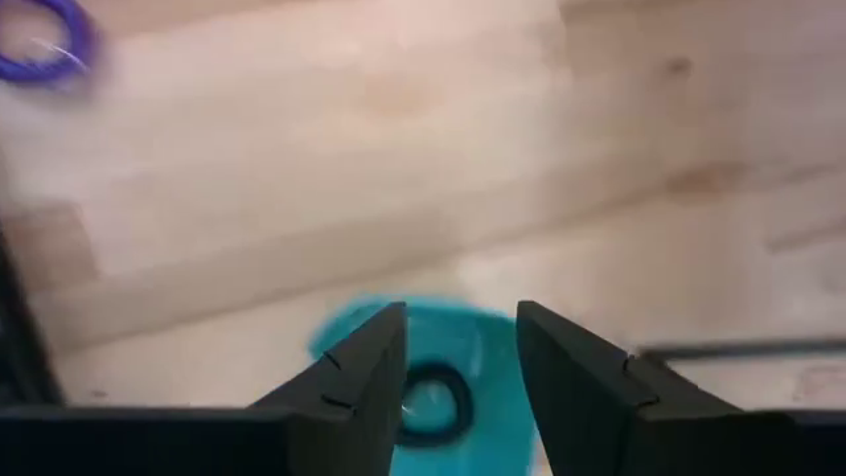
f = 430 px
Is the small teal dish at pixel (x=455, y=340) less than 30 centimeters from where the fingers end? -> Yes
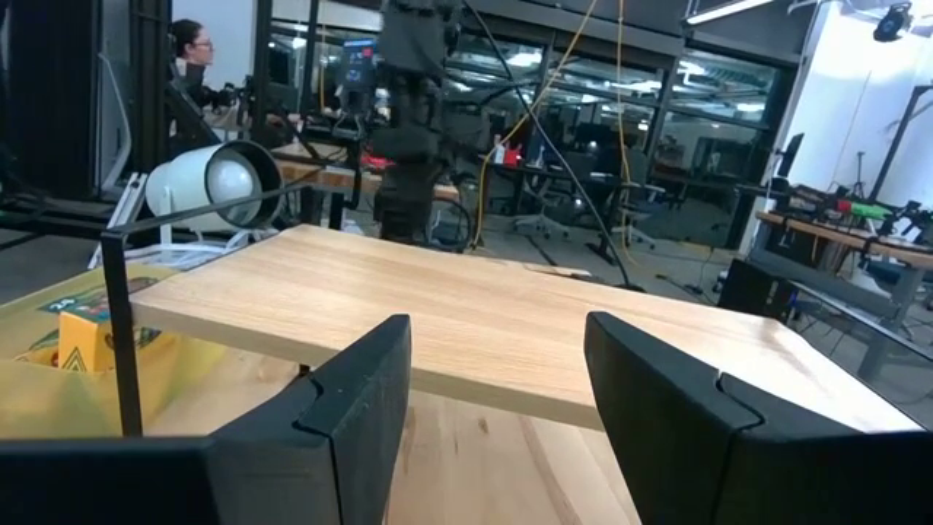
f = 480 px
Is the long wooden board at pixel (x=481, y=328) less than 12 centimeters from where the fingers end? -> No
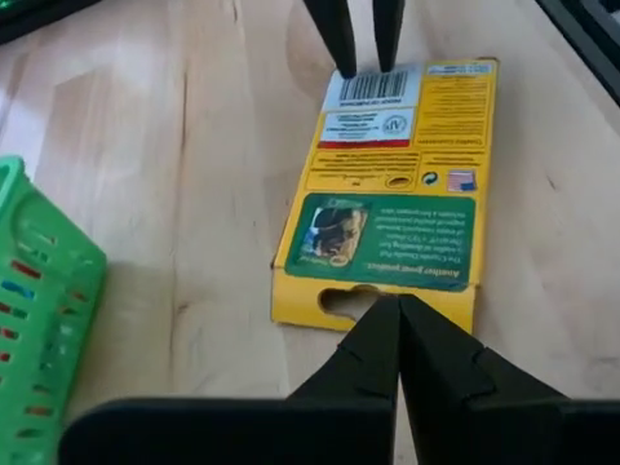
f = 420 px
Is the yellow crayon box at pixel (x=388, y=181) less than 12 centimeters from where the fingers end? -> Yes
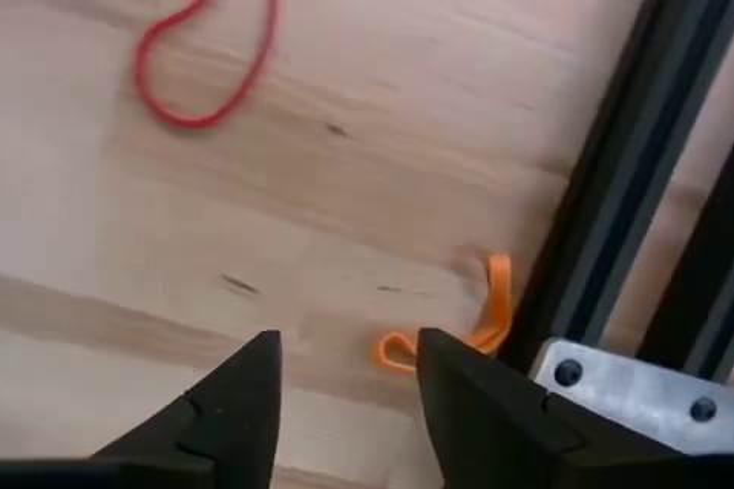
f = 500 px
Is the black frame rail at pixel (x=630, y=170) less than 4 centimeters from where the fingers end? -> No
